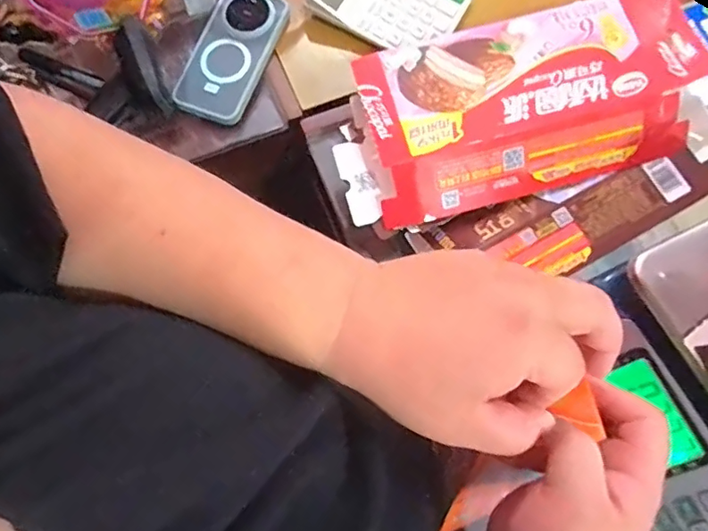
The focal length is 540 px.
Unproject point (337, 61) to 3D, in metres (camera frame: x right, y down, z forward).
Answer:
(-0.020, -0.232, 0.621)

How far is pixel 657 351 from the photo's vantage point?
447 millimetres

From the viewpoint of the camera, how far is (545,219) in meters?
0.52

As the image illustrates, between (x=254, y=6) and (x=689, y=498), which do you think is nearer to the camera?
(x=689, y=498)

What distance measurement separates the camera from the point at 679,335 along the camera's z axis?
42.8cm

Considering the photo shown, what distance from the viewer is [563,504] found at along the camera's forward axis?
0.25 m

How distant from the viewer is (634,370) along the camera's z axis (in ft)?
1.50

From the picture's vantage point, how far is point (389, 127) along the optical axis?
0.50m

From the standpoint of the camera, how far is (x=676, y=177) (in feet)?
1.76

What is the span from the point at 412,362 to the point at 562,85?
38.5cm

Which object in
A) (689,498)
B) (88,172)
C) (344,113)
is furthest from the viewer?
(344,113)

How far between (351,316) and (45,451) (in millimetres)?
149

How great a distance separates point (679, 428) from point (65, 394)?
45.6 centimetres

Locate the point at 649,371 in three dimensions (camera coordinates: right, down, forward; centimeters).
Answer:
(24.5, 8.9, 45.3)

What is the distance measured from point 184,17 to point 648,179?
52.6 centimetres

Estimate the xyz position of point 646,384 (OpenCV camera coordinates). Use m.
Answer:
(0.245, 0.100, 0.455)

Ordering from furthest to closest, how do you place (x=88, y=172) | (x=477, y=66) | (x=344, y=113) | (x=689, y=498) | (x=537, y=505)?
(x=344, y=113) > (x=477, y=66) > (x=689, y=498) > (x=537, y=505) > (x=88, y=172)

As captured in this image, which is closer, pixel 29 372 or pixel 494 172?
pixel 29 372

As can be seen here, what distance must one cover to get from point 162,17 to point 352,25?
0.686 feet

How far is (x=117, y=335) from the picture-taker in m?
0.25

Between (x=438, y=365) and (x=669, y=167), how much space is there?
17.11 inches

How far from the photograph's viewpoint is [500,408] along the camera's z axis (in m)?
0.25

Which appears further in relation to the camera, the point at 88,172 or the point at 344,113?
the point at 344,113
